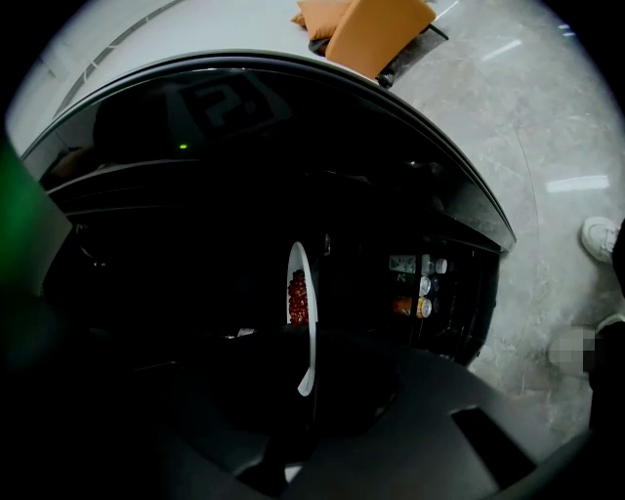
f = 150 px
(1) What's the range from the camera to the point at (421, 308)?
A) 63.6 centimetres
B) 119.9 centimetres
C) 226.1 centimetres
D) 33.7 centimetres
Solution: D)
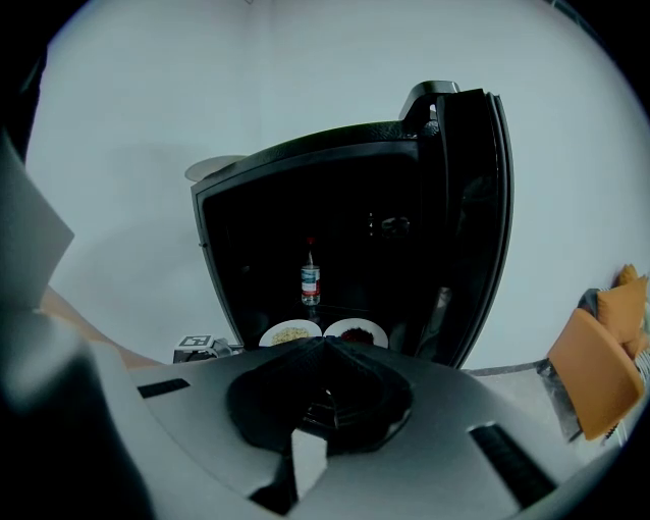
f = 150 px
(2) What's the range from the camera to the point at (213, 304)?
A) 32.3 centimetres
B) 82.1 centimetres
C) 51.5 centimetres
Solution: C)
